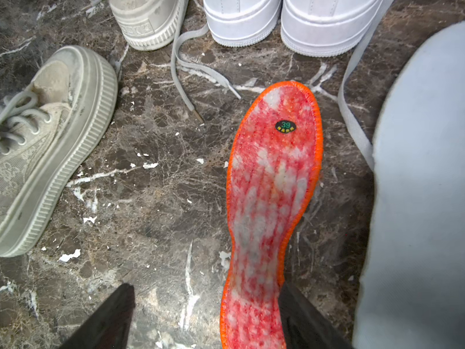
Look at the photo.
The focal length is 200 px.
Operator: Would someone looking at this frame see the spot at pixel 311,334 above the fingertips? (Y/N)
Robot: N.
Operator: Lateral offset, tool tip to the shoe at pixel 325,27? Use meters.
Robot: Right: 0.092 meters.
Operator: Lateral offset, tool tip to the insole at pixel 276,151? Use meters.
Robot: Right: 0.060 meters.
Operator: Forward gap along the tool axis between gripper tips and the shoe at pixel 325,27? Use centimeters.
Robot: 12.4 centimeters.
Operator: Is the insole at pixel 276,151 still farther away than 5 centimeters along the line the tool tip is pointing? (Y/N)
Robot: Y.
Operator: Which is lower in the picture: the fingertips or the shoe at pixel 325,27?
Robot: The fingertips.
